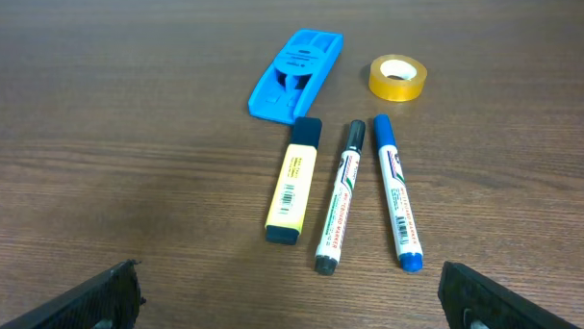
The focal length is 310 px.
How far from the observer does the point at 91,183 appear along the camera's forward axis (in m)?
0.271

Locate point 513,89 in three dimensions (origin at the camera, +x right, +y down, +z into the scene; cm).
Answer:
(22.7, -7.6, 31.6)

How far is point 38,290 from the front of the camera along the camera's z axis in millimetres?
214

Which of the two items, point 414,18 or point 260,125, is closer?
point 260,125

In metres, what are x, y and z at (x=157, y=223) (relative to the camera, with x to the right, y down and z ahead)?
(-0.104, 0.046, 0.242)

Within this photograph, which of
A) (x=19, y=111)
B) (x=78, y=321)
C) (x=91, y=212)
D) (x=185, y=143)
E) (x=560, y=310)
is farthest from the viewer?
(x=19, y=111)

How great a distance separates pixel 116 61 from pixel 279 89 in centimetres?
23.1

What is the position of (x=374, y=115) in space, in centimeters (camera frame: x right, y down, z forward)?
(8.0, -4.7, 30.3)

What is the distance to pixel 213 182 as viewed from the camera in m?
0.264

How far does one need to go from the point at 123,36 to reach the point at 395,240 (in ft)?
1.454

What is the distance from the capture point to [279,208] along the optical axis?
221mm

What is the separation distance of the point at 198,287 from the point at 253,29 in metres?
0.343

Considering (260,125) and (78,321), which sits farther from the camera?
(260,125)

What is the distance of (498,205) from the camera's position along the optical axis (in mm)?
234

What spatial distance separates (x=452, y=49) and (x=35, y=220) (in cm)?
45.3

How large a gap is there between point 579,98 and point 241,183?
33.6cm

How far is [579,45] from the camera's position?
35.8 cm

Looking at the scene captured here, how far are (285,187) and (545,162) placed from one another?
0.219 metres

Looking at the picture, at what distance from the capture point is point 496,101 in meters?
0.306

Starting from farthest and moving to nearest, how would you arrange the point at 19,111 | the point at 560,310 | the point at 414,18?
the point at 414,18
the point at 19,111
the point at 560,310

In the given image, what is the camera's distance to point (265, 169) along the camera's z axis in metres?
0.269

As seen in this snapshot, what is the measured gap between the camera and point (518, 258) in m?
0.208

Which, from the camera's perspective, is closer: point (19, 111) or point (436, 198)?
point (436, 198)
